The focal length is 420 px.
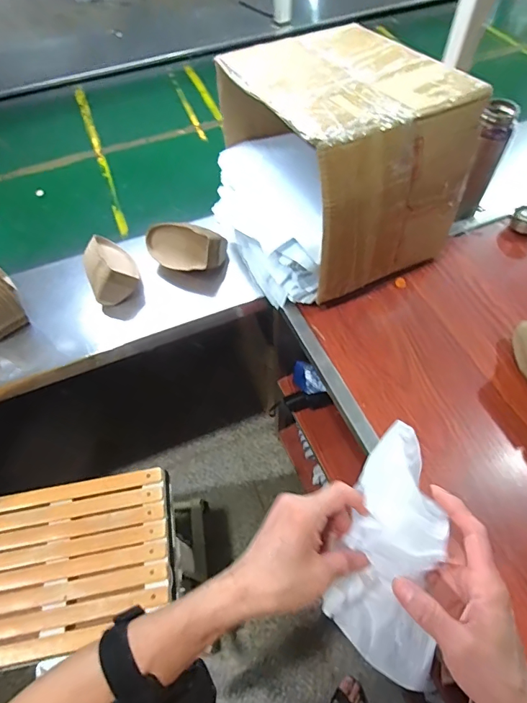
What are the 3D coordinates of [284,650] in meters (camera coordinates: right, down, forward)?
(0.057, 0.792, 1.106)

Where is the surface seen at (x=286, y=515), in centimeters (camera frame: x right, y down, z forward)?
(1.9, 13.3, 34.2)

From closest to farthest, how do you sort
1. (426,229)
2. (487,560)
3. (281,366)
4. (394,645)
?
1. (487,560)
2. (394,645)
3. (426,229)
4. (281,366)

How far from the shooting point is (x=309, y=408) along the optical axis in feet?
3.251

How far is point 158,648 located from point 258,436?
111.9 centimetres

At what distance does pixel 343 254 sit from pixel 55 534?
705 millimetres

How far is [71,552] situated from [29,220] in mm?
760

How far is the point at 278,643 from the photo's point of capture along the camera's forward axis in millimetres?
1113

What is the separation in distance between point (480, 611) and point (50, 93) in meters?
1.562

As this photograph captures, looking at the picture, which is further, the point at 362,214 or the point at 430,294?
the point at 430,294

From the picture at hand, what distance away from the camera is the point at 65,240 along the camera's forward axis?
102.8 centimetres

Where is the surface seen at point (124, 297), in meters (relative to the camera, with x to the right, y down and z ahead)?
(-0.265, -0.104, 0.818)

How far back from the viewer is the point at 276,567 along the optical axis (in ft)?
1.050

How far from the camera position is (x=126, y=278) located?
801mm

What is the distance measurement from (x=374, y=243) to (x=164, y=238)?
1.326 feet

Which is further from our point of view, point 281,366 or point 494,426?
point 281,366

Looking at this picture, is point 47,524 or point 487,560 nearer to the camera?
point 487,560

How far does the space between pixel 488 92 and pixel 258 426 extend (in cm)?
108.4

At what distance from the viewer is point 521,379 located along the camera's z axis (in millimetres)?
692

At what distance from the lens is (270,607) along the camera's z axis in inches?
12.32

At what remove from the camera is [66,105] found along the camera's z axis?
1.257 metres

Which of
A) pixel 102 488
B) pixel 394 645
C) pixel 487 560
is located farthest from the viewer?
pixel 102 488

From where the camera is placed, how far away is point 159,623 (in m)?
0.309
